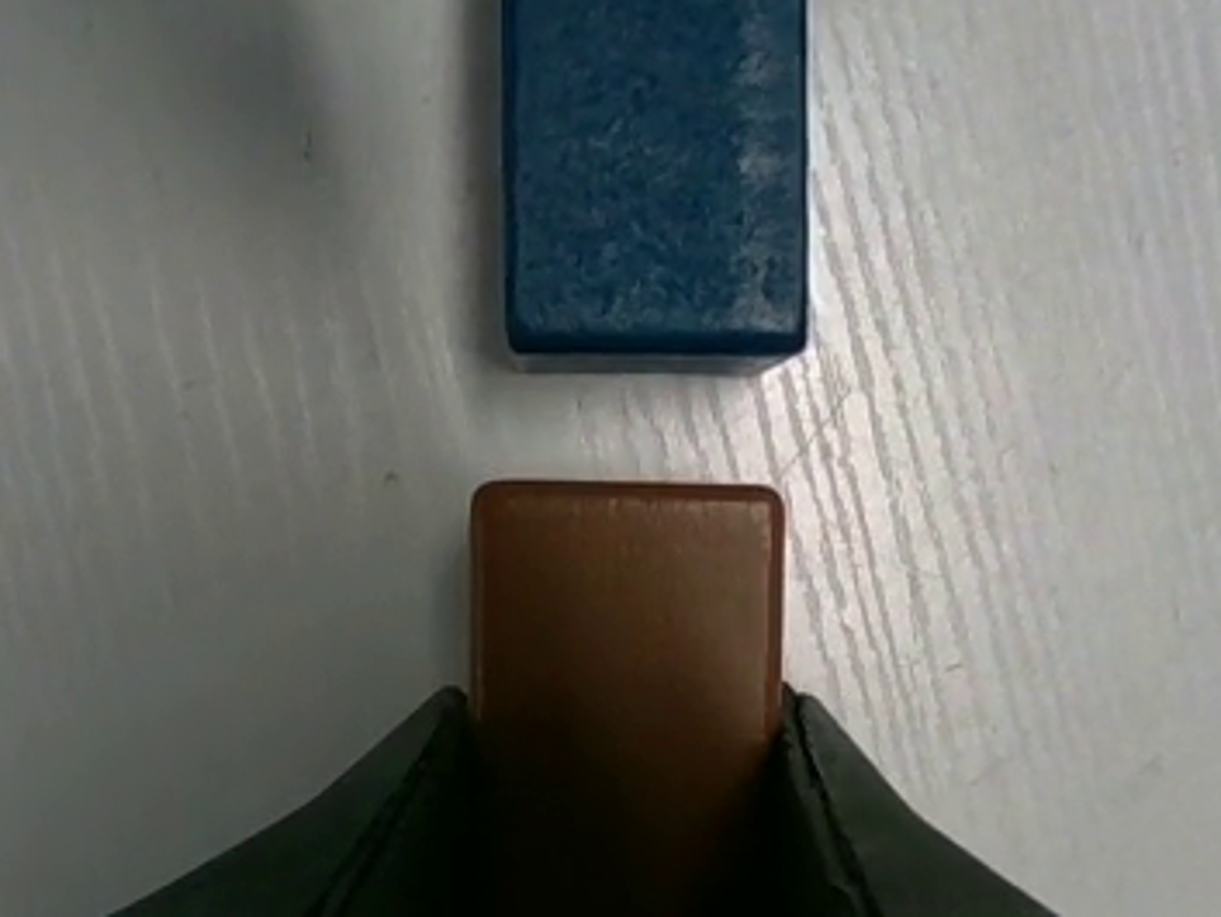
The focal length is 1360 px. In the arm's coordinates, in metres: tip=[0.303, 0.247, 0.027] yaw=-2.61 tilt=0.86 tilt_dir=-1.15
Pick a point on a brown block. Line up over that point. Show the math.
Brown block: at (624, 763)
Spot straight below the gripper: (628, 724)
Gap right in the picture ~ -0.002 m
Gap up in the picture ~ 0.000 m
Picture right, in the arm's axes = (cos(yaw), sin(yaw)) = (cos(-2.61), sin(-2.61)) = (-0.862, -0.507)
Picture up, in the arm's axes = (-sin(yaw), cos(yaw)) = (0.507, -0.862)
Move = gap right * picture right + gap up * picture up = -0.002 * (-0.862, -0.507) + 0.000 * (0.507, -0.862) = (0.002, 0.001) m
Goal = tip + move = (0.303, 0.247) + (0.002, 0.001) = (0.305, 0.248) m
Distance to move = sqrt(0.002**2 + 0.001**2) = 0.002 m
Lined up to begin with (within 0.02 m)? 0.002 < 0.02, so yes
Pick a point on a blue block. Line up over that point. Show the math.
Blue block: at (655, 32)
Spot straight below the gripper: (628, 724)
Gap right in the picture ~ 0.002 m
Gap up in the picture ~ 0.070 m
Picture right, in the arm's axes = (cos(yaw), sin(yaw)) = (cos(-2.61), sin(-2.61)) = (-0.862, -0.507)
Picture up, in the arm's axes = (-sin(yaw), cos(yaw)) = (0.507, -0.862)
Move = gap right * picture right + gap up * picture up = 0.002 * (-0.862, -0.507) + 0.070 * (0.507, -0.862) = (0.034, -0.061) m
Goal = tip + move = (0.303, 0.247) + (0.034, -0.061) = (0.337, 0.186) m
Distance to move = sqrt(0.034**2 + (-0.061)**2) = 0.070 m
Lined up to begin with (within 0.02 m)? 0.070 >= 0.02, so no
